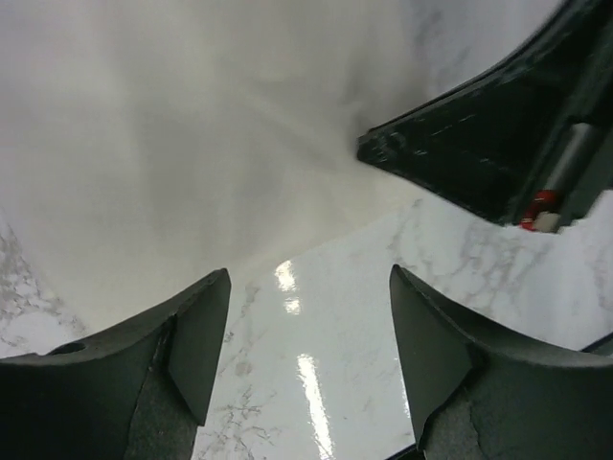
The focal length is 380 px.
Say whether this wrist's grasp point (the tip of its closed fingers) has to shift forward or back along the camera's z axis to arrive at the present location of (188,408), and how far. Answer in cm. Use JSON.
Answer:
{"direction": "back", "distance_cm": 4.8}

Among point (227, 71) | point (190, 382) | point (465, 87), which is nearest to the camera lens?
point (190, 382)

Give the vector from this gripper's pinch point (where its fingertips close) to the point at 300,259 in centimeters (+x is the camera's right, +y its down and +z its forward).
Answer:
(-0.7, 0.1, 11.8)

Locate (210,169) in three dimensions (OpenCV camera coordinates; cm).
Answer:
(-6.1, -3.8, 22.7)

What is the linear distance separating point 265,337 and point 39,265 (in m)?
0.148

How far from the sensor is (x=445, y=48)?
26.6cm

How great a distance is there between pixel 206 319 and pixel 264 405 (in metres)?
0.204

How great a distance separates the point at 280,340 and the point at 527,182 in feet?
0.645

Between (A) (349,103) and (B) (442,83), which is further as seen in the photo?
(B) (442,83)

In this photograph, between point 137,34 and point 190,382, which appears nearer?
point 190,382

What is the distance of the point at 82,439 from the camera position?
0.060m

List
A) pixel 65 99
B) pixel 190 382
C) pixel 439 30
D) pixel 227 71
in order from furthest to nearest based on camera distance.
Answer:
pixel 439 30 → pixel 227 71 → pixel 65 99 → pixel 190 382

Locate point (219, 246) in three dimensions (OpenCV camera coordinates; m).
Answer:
(-0.059, 0.010, 0.242)

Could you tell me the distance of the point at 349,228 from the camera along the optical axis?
0.904 feet

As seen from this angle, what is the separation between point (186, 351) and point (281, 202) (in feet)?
0.513

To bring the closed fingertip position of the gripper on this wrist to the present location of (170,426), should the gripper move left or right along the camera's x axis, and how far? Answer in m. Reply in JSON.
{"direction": "left", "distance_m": 0.032}

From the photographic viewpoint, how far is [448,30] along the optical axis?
0.263 metres

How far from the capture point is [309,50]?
0.230 m

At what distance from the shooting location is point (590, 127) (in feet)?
0.459

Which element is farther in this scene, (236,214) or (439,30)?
(439,30)

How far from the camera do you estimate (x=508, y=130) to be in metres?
0.159

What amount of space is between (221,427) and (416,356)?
226 mm

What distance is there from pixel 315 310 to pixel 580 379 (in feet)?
0.805

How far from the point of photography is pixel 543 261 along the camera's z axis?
1.225 ft

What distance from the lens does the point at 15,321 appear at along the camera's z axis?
0.209m

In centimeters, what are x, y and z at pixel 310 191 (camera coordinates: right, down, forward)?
(-0.1, -2.7, 25.1)

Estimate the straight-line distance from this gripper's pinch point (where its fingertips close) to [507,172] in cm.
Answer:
10.0
